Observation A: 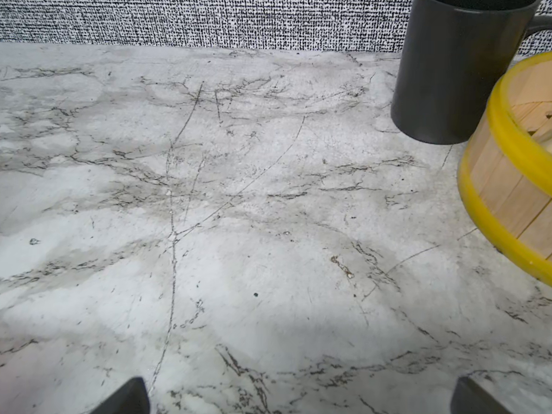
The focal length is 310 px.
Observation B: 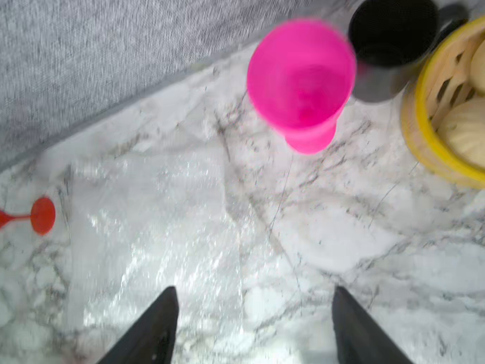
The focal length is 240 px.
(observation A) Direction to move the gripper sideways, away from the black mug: left.
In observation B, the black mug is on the right.
